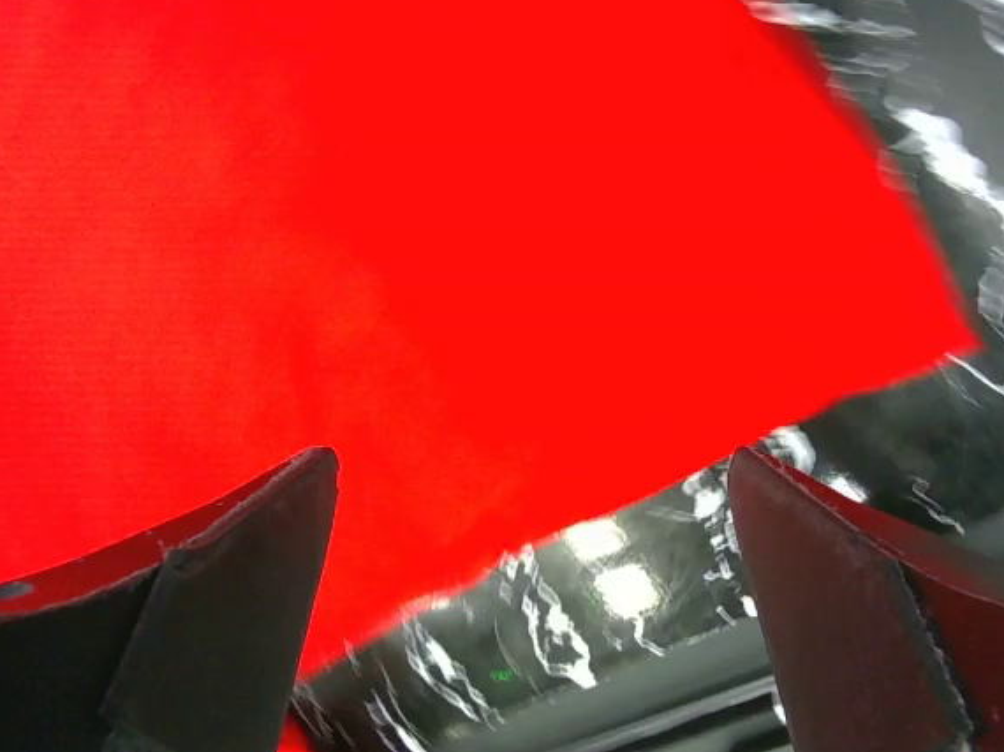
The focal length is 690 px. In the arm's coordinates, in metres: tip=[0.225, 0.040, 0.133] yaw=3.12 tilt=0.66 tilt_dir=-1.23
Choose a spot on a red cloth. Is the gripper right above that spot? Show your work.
Red cloth: at (522, 228)
Going straight down, the gripper lands at: (622, 347)
Offset right in the image ≈ -0.039 m
Offset up in the image ≈ 0.044 m
Image right, in the arm's axes = (cos(yaw), sin(yaw)) = (cos(3.12), sin(3.12)) = (-1.000, 0.022)
Image up, in the arm's axes = (-sin(yaw), cos(yaw)) = (-0.022, -1.000)
Move = offset right · image right + offset up · image up = -0.039 · (-1.000, 0.022) + 0.044 · (-0.022, -1.000) = (0.038, -0.045) m
New position = tip + move = (0.225, 0.040) + (0.038, -0.045) = (0.263, -0.005) m
Length of the move = √(0.038² + (-0.045)²) = 0.059 m
Lined up (within 0.02 m)? 0.059 ≥ 0.02, so no
